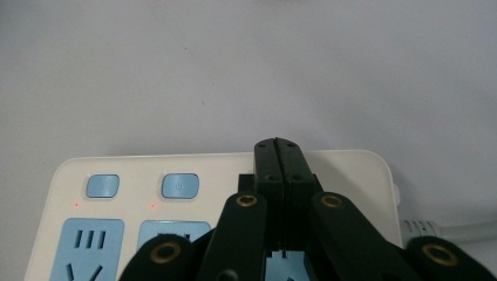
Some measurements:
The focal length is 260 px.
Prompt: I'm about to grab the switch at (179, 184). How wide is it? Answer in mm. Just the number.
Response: 11

